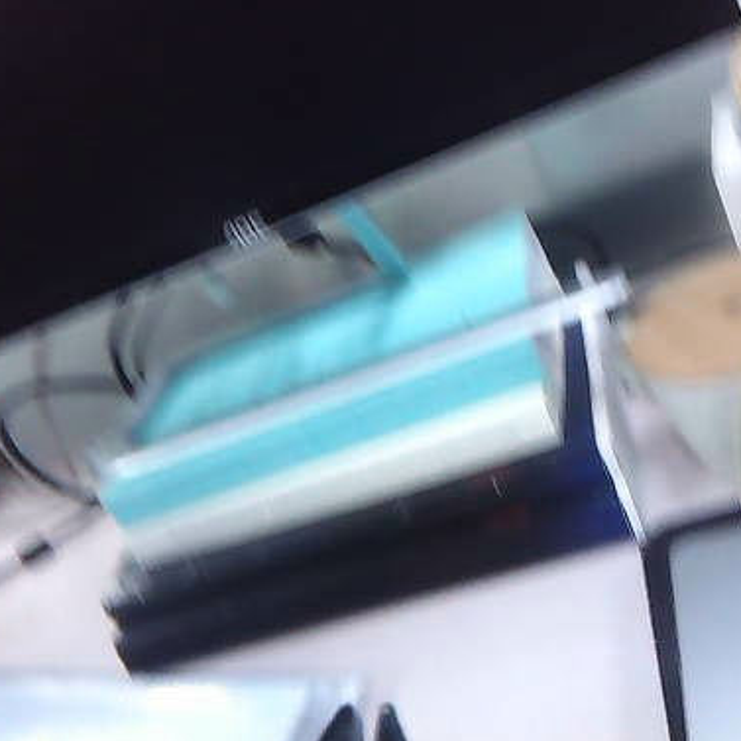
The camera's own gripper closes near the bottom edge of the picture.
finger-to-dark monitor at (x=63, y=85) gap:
17 in.
